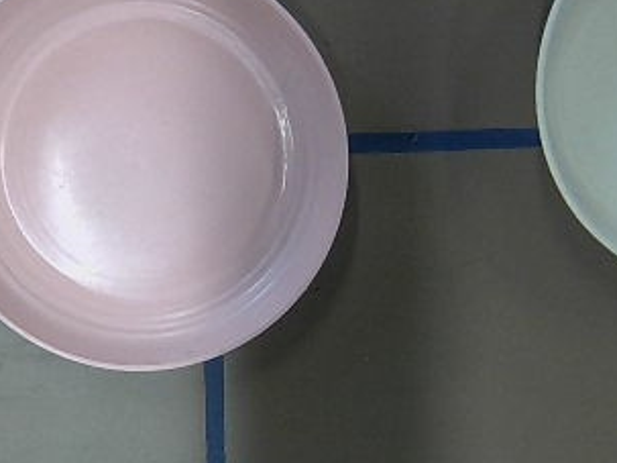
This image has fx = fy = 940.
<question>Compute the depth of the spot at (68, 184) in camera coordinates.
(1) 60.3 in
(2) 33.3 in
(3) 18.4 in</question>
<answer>(3)</answer>
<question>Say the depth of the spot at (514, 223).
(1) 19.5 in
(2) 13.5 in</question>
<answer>(1)</answer>
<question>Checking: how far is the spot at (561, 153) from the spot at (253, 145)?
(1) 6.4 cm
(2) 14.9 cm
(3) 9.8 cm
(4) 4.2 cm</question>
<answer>(2)</answer>
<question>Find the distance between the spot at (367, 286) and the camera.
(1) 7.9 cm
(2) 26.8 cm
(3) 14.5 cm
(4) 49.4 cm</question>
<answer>(4)</answer>
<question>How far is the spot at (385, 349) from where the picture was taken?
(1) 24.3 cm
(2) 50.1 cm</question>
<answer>(2)</answer>
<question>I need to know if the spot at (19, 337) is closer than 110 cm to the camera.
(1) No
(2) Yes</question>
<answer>(2)</answer>
